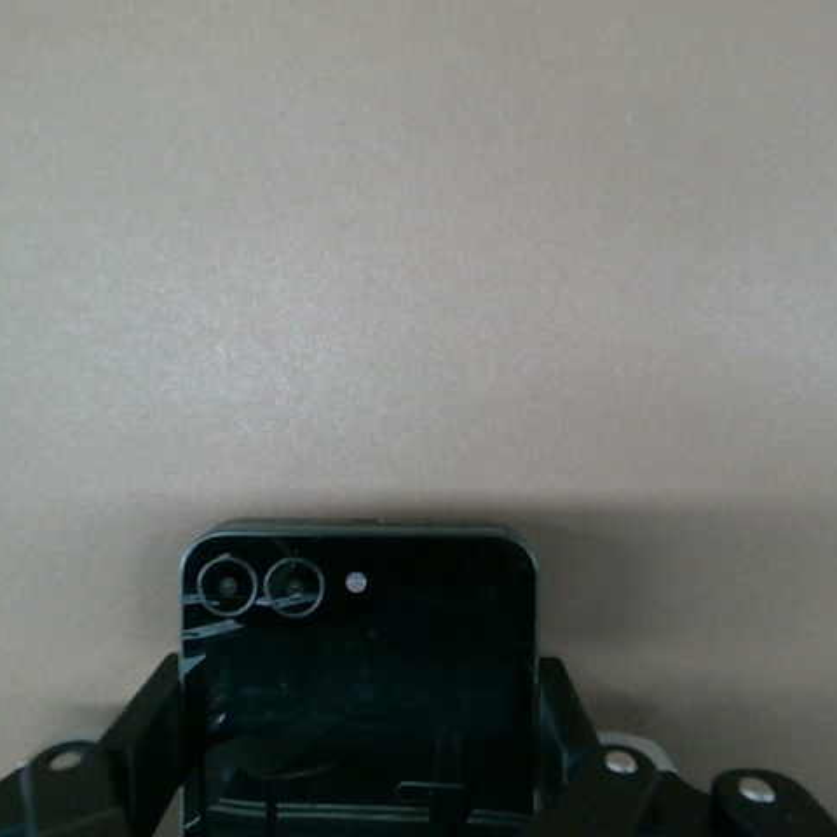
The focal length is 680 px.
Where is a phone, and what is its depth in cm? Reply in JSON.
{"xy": [360, 654], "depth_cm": 13.2}
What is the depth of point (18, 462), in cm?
14.8
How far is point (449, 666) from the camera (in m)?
0.132
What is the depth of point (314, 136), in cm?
15.1
